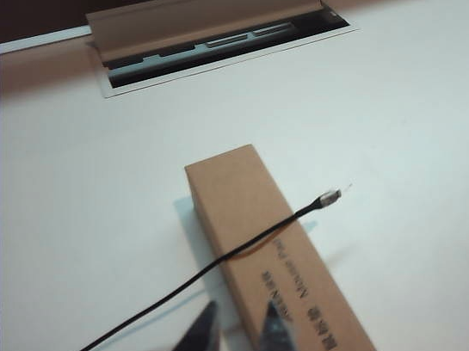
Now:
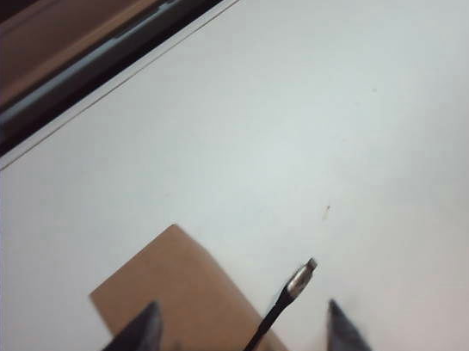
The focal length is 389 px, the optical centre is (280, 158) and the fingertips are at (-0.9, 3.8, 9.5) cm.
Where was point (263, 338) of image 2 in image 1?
[296, 221]
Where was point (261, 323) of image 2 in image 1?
[296, 212]
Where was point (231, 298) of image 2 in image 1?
[278, 195]
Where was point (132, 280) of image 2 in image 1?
[216, 165]
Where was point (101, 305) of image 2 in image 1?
[190, 174]
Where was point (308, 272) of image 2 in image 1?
[335, 196]
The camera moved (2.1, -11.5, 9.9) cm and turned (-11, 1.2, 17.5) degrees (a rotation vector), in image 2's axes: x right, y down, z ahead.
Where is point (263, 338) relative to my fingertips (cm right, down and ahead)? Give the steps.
Same point in image 1: (296, 221)
Lens distortion: small
Corrected for the turn = (296, 221) rotated by (11, -1.2, -17.5) degrees = (295, 141)
Parallax in y = 141 - 338 = -197 px
Pixels from centre = 141 - 158 = -17 px
Depth = (focal length * move down - pixels from centre * move ahead) / parallax = (389 * (-11.5) - (-17) * 9.9) / (-197) = (-4473.5 - (-168.3)) / (-197) = -4305.2 / (-197) = 21.9 cm
Right of the camera = (x - centre x) * depth / focal length = (263 - 280) * 21.9 / 389 = -1.0 cm
Down from the camera = (y - centre y) * depth / focal length = (338 - 158) * 21.9 / 389 = 10.1 cm
Offset = (right, down, depth) - fingertips = (-1.0, 10.1, 21.9) - (-0.9, 3.8, 9.5) = (-0.1, 6.3, 12.4) cm
Between the fingers? no
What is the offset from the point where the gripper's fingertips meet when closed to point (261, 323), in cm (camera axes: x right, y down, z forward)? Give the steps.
Same point in image 1: (296, 212)
Lens distortion: small
Corrected for the turn = (296, 212) rotated by (11, -1.2, -17.5) degrees = (292, 132)
Parallax in y = 132 - 323 = -191 px
Pixels from centre = 132 - 158 = -26 px
Depth = (focal length * move down - pixels from centre * move ahead) / parallax = (389 * (-11.5) - (-26) * 9.9) / (-191) = (-4473.5 - (-257.4)) / (-191) = -4216.1 / (-191) = 22.1 cm
Right of the camera = (x - centre x) * depth / focal length = (261 - 280) * 22.1 / 389 = -1.1 cm
Down from the camera = (y - centre y) * depth / focal length = (323 - 158) * 22.1 / 389 = 9.4 cm
Offset = (right, down, depth) - fingertips = (-1.1, 9.4, 22.1) - (-0.9, 3.8, 9.5) = (-0.2, 5.6, 12.6) cm
Between the fingers? no
